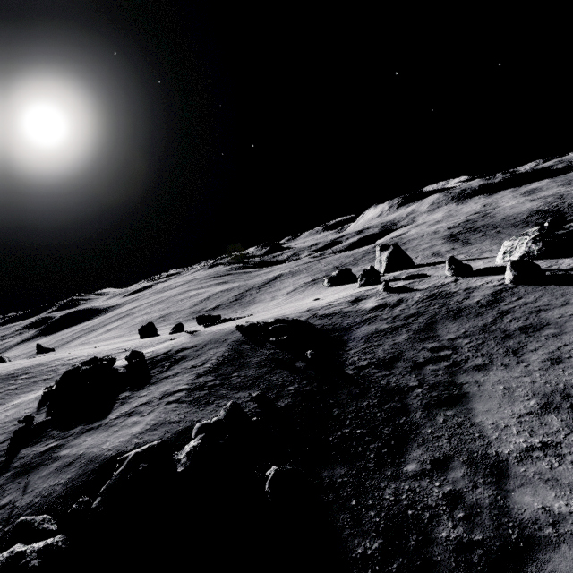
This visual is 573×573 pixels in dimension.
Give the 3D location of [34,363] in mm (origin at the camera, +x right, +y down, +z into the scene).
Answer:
(-23092, 7096, 26250)

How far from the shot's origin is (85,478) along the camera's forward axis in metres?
7.89

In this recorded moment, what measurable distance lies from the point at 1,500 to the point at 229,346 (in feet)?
29.8

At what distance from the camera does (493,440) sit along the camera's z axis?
23.3ft

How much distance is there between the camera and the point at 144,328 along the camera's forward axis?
41.3 metres

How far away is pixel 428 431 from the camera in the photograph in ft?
25.4

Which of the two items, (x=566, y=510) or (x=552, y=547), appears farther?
(x=566, y=510)

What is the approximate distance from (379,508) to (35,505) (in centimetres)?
875

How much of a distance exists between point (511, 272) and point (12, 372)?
37564 millimetres

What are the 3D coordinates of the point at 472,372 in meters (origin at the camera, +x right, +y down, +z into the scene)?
(6.29, 2.89, 9.70)

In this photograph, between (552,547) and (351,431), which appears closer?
(552,547)

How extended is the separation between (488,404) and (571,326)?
18.8ft

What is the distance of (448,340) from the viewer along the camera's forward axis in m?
11.9

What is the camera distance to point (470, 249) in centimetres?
4734

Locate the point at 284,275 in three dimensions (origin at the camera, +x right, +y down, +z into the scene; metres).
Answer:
(-0.62, -3.10, 79.38)

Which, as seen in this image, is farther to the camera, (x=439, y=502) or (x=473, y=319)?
(x=473, y=319)

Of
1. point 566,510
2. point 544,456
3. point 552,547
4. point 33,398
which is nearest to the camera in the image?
point 552,547

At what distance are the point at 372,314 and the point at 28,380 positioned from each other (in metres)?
24.7

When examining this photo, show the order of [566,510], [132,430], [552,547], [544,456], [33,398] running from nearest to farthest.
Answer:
[552,547] → [566,510] → [544,456] → [132,430] → [33,398]

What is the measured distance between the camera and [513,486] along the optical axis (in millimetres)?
5984

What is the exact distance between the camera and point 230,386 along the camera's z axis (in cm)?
1123

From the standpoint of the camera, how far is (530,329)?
1119 centimetres

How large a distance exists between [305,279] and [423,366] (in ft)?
181
